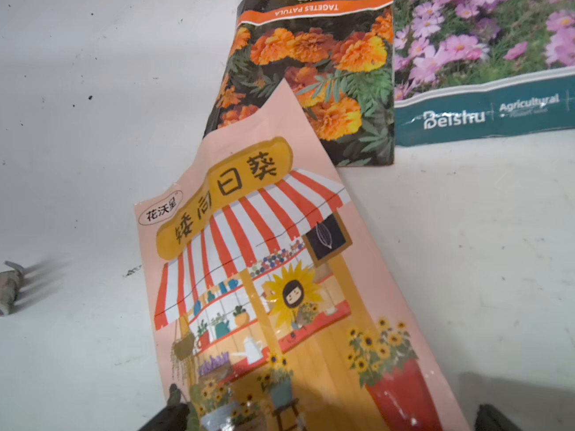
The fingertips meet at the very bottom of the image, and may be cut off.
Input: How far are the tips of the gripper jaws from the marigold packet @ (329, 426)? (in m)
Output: 0.004
